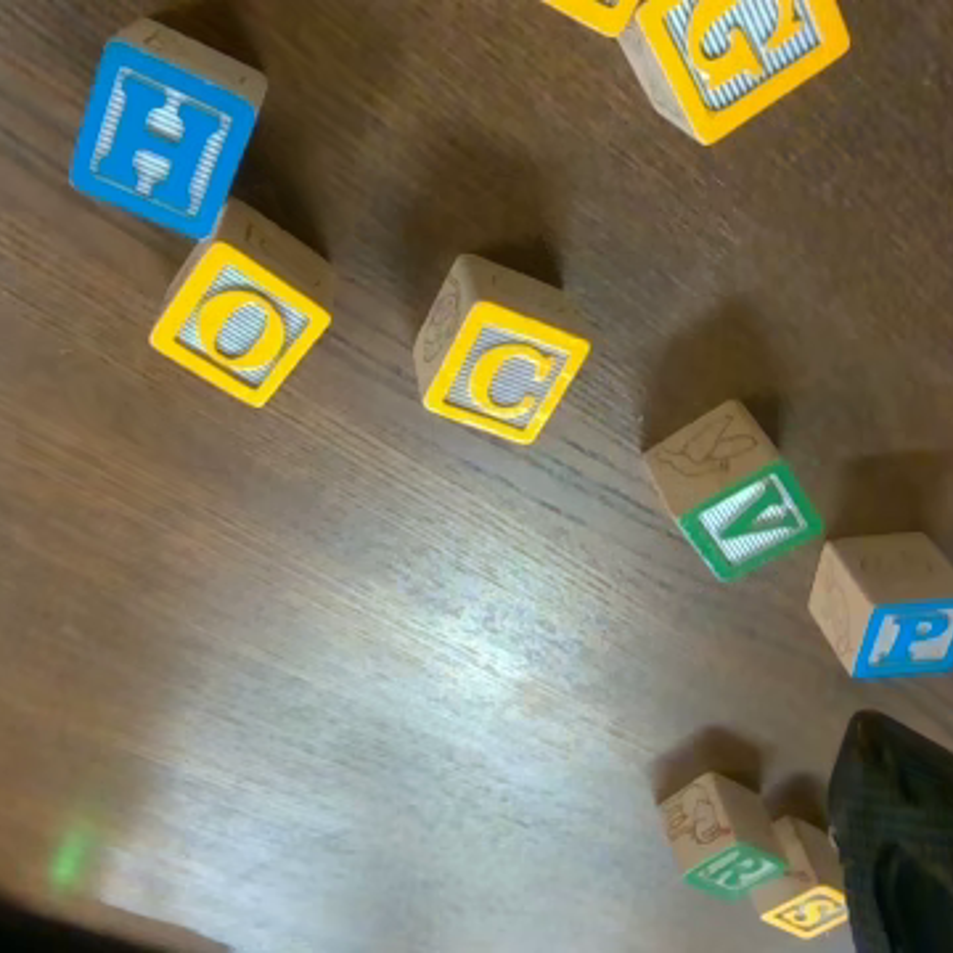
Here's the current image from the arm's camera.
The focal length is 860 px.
> Work out how the tool tip must move in its own frame to touch the wooden cube at <499, 358>. Measure in inches. Roughly is fine.
right: 1 in, up: 0 in and forward: 5 in
> Could you work out how far sideways the hand must move to line up with the blue-faced cube at <893, 604>? Measure in inches. Roughly is fine.
right: 6 in
